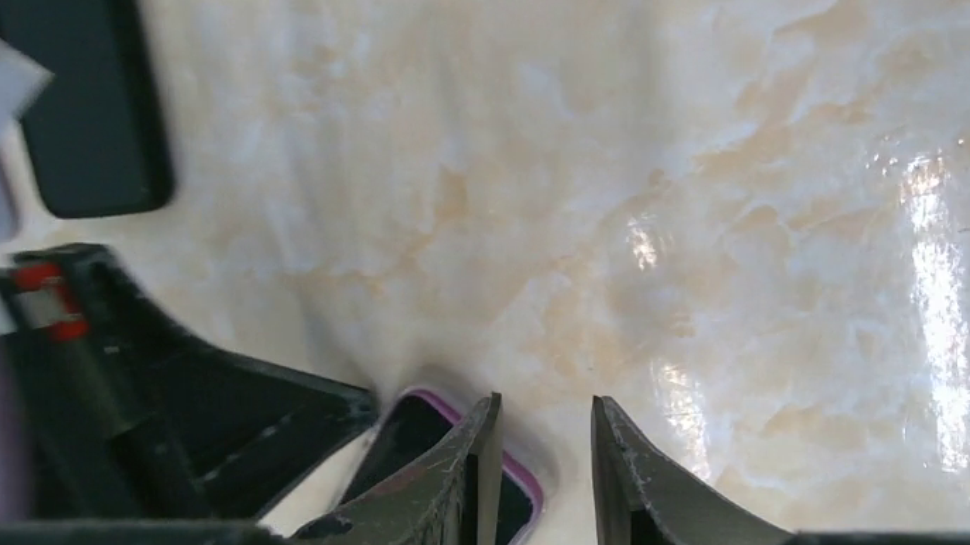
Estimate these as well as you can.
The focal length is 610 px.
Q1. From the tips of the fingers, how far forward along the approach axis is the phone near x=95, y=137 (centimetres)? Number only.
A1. 15.5

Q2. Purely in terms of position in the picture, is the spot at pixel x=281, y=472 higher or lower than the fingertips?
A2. lower

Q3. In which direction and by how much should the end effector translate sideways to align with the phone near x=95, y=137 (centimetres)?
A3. 20.2 to the left

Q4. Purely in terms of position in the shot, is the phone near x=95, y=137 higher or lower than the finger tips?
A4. higher

